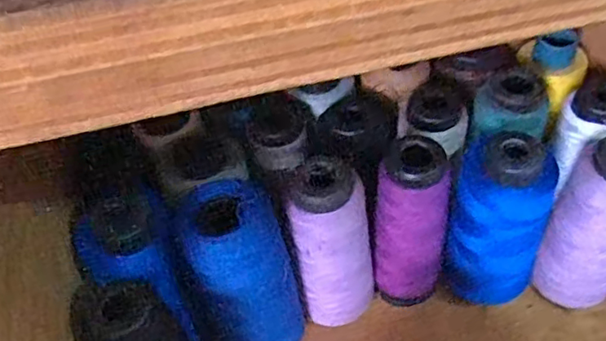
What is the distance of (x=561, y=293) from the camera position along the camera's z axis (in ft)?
1.153

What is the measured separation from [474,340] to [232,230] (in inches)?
6.42

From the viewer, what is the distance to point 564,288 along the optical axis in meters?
0.348

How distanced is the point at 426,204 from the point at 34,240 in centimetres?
18.8

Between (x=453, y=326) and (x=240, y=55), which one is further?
(x=453, y=326)

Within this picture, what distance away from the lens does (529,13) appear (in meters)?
0.119

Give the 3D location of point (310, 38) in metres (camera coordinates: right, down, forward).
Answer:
(0.002, -0.024, 0.112)

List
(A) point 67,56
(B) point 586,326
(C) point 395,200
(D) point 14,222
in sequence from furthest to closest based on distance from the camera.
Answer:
1. (B) point 586,326
2. (C) point 395,200
3. (D) point 14,222
4. (A) point 67,56

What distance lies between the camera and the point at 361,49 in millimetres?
115

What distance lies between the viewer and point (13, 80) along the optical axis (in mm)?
105

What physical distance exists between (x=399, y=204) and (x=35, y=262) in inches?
6.93

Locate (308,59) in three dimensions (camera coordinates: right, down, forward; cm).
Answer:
(0.1, -2.0, 11.5)

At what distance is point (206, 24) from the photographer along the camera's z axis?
10.8 cm

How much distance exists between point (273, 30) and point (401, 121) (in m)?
0.242

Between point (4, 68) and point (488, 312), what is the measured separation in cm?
32.6

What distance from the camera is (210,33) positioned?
4.26 inches

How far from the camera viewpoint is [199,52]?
11.0cm

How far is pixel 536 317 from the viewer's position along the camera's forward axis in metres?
0.359

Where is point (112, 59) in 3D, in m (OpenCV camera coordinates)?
(-0.032, -0.018, 0.107)

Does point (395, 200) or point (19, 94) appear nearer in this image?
point (19, 94)

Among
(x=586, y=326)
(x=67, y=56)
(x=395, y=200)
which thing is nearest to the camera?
(x=67, y=56)

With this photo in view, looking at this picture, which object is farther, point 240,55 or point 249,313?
point 249,313

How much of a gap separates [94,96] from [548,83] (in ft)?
1.016
